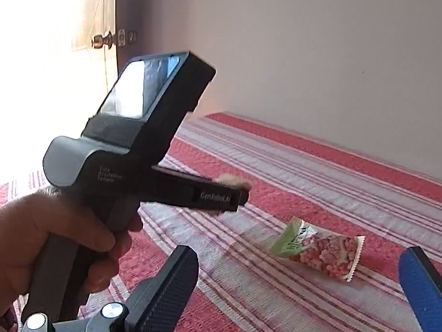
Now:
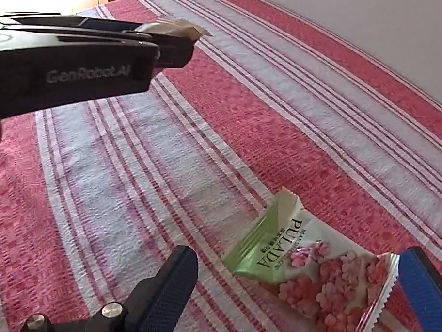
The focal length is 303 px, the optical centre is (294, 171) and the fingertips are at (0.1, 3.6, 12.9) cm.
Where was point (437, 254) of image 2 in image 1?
[393, 240]
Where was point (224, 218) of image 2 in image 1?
[265, 238]
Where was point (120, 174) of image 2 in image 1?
[200, 228]
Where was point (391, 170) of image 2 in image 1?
[357, 206]
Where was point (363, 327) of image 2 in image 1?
[349, 271]
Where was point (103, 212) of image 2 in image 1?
[196, 245]
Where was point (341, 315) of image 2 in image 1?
[335, 266]
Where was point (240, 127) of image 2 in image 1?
[263, 199]
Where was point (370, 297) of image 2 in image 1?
[350, 257]
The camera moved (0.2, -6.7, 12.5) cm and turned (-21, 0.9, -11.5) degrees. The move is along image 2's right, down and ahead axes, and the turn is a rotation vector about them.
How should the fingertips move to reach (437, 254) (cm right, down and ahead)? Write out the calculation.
Match in image 1: (393, 240)
Lens distortion: large, but it has little effect on this depth
Corrected for the turn = (393, 240) rotated by (21, -0.9, 11.5) degrees = (381, 146)
Parallax in y = 146 - 254 = -108 px
Pixels from centre = 146 - 171 = -25 px
Depth = (focal length × move down - pixels from centre × move ahead) / parallax = (303 × (-6.7) - (-25) × 12.5) / (-108) = (-2030.1 - (-312.5)) / (-108) = -1717.6 / (-108) = 15.9 cm
Right of the camera ≈ 8.4 cm
Down from the camera ≈ 4.9 cm
From the fingertips = (right, down, depth) - fingertips = (8.4, 4.9, 15.9) - (0.1, 3.6, 12.9) = (8.3, 1.3, 3.0) cm
If I closed now, would that point be between the fingertips? no
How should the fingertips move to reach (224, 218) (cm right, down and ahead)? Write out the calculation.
Match in image 1: (265, 238)
Lens distortion: small
Corrected for the turn = (265, 238) rotated by (21, -0.9, 11.5) degrees = (259, 119)
Parallax in y = 119 - 218 = -99 px
Pixels from centre = 119 - 171 = -52 px
Depth = (focal length × move down - pixels from centre × move ahead) / parallax = (303 × (-6.7) - (-52) × 12.5) / (-99) = (-2030.1 - (-650)) / (-99) = -1380.1 / (-99) = 13.9 cm
Right of the camera = (x - centre x) × depth / focal length = (224 - 294) × 13.9 / 303 = -3.2 cm
Down from the camera = (y - centre y) × depth / focal length = (218 - 171) × 13.9 / 303 = 2.2 cm
From the fingertips = (right, down, depth) - fingertips = (-3.2, 2.2, 13.9) - (0.1, 3.6, 12.9) = (-3.3, -1.4, 1.0) cm
If I closed now, would that point be between the fingertips? maybe
